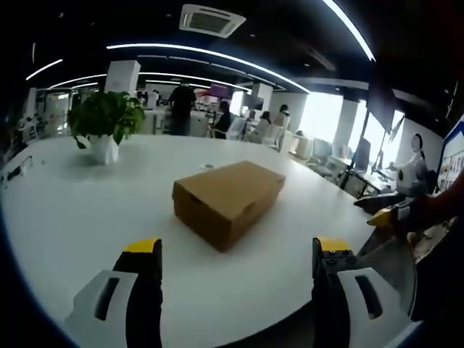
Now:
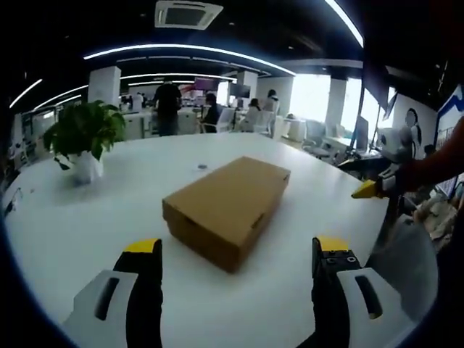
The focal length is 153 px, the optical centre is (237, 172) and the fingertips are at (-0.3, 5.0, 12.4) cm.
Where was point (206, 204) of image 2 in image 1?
[209, 189]
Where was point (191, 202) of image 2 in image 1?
[197, 186]
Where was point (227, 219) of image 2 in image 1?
[225, 201]
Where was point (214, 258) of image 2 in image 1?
[208, 237]
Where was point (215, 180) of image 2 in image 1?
[219, 173]
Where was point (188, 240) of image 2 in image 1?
[190, 219]
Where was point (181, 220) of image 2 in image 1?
[186, 198]
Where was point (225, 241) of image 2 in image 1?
[220, 215]
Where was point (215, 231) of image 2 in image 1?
[214, 208]
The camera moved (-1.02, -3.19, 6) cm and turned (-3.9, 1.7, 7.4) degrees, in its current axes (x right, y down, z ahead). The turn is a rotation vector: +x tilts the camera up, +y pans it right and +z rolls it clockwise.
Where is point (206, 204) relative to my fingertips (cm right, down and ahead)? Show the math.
In image 1: (209, 189)
Lens distortion: small
Corrected for the turn = (209, 189) rotated by (3.9, -1.7, -7.4) degrees = (206, 182)
Parallax in y = 182 − 204 = -22 px
Pixels from centre = 182 − 172 = 10 px
Depth = (focal length × move down − pixels from centre × move ahead) / parallax = (153 × (-3.19) − 10 × 6) / (-22) = (-488.07 − 60) / (-22) = -548.07 / (-22) = 24.9 cm
Right of the camera ≈ -5.3 cm
Down from the camera ≈ 5.3 cm
Offset = (right, down, depth) − fingertips = (-5.3, 5.3, 24.9) − (-0.3, 5.0, 12.4) = (-5.0, 0.3, 12.5) cm
Is that point where the fingertips would close? no
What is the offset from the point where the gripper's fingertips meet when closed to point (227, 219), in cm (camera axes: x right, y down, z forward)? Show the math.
In image 1: (225, 201)
Lens distortion: small
Corrected for the turn = (225, 201) rotated by (3.9, -1.7, -7.4) degrees = (224, 192)
Parallax in y = 192 − 219 = -27 px
Pixels from centre = 192 − 172 = 20 px
Depth = (focal length × move down − pixels from centre × move ahead) / parallax = (153 × (-3.19) − 20 × 6) / (-27) = (-488.07 − 120) / (-27) = -608.07 / (-27) = 22.5 cm
Right of the camera ≈ -1.6 cm
Down from the camera ≈ 7.1 cm
Offset = (right, down, depth) − fingertips = (-1.6, 7.1, 22.5) − (-0.3, 5.0, 12.4) = (-1.3, 2.1, 10.1) cm
Is that point where the fingertips would close? no
